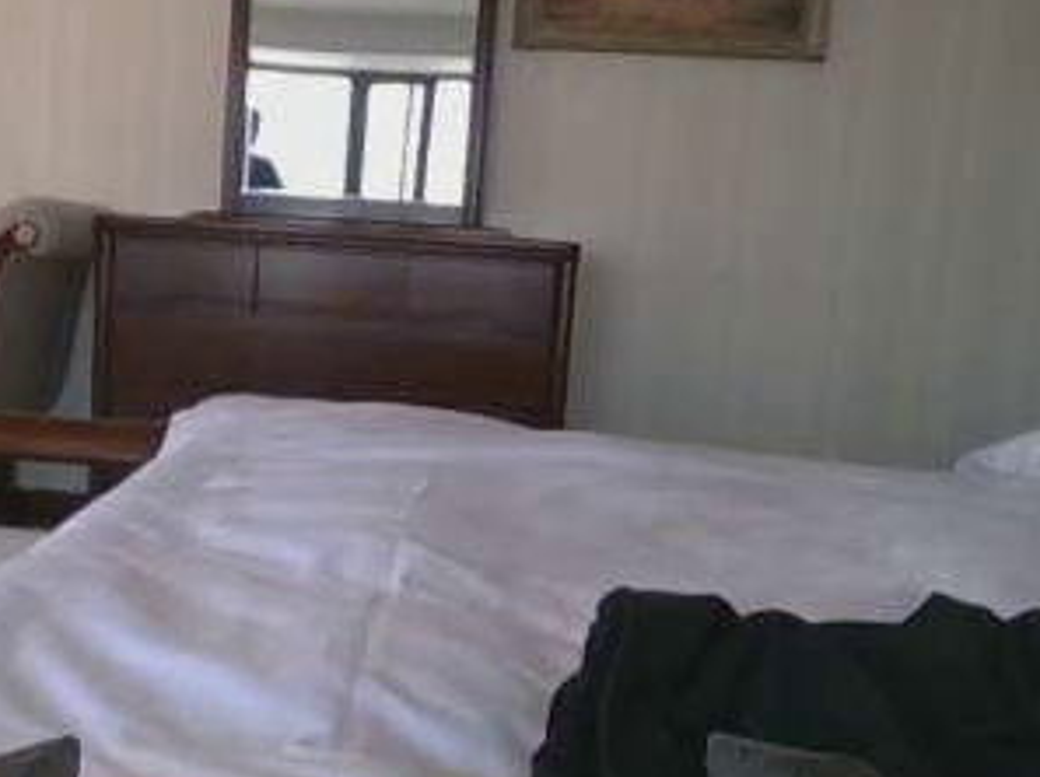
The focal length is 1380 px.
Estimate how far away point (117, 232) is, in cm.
326.9
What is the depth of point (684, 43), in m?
3.519
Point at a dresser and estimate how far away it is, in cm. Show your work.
Location: (341, 309)
Endpoints: (94, 314), (570, 326)
Apparent size = √((570 − 94)² + (326 − 314)²) = 476 px
Physical size ≈ 112.3 cm
Distance from the camera = focal length × physical size ÷ apparent size = 1380 × 112.3 ÷ 476 = 325.6 cm
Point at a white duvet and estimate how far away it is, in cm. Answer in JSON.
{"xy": [302, 642], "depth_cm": 75.1}
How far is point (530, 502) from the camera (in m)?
1.221
